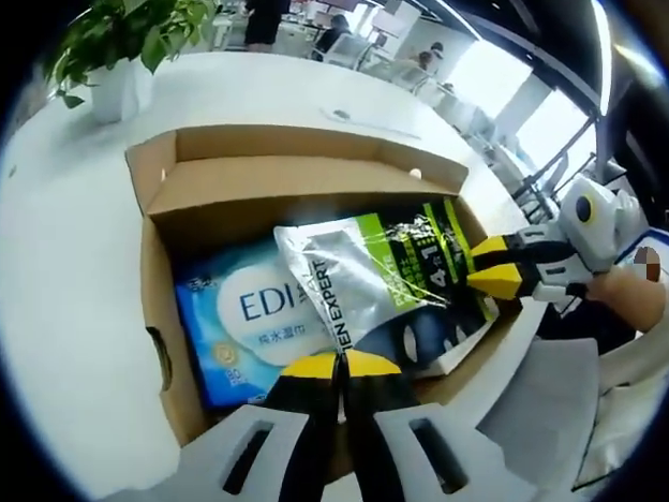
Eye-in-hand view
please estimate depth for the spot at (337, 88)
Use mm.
Depth: 548 millimetres.
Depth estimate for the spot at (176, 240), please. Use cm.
It's roughly 11.8 centimetres from the lens.
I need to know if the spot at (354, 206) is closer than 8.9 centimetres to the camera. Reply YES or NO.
NO
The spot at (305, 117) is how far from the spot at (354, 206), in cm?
~30.9 centimetres
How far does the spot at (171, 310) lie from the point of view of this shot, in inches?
Around 4.0 inches.
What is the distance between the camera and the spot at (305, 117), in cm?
37.7 centimetres or so.
